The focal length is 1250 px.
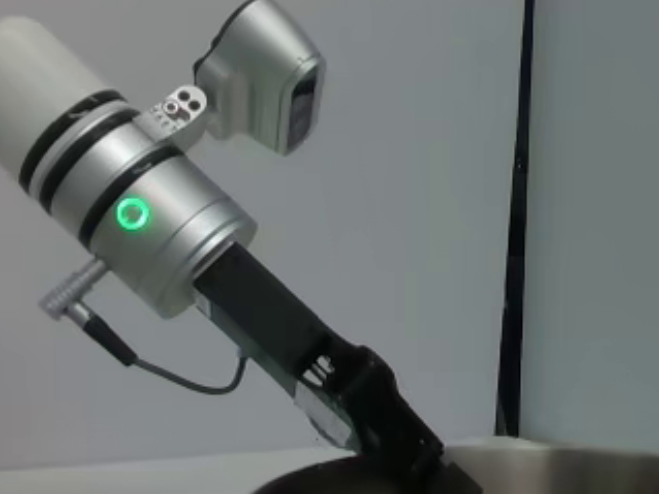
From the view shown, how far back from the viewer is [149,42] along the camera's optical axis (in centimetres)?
81.8

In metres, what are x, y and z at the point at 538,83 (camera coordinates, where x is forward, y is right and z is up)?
(0.940, 0.158, 0.125)

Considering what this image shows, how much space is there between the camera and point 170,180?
50.6 centimetres

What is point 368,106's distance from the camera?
2.912 ft

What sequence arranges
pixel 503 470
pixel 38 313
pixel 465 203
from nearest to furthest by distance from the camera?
pixel 503 470, pixel 38 313, pixel 465 203

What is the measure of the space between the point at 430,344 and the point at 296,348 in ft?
1.480

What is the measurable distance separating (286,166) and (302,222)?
0.041 metres

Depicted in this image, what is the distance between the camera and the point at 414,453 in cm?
48.0

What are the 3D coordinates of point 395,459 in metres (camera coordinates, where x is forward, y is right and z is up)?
(0.480, 0.025, -0.082)

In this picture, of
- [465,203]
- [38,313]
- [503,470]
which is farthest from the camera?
[465,203]

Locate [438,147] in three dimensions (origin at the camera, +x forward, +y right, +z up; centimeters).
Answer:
(91.6, 8.0, 7.3)

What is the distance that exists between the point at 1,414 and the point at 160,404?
0.326 ft

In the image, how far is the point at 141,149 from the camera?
0.506 metres

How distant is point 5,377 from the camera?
806mm

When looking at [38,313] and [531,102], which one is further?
[531,102]

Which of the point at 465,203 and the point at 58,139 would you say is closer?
the point at 58,139

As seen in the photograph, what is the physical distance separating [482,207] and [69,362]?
1.047 ft

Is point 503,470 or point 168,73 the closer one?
point 503,470

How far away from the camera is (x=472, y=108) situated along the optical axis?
3.031ft

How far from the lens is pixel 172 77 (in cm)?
82.7

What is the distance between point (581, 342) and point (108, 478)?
13.48 inches

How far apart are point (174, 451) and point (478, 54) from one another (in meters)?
0.357

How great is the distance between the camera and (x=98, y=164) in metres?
0.502
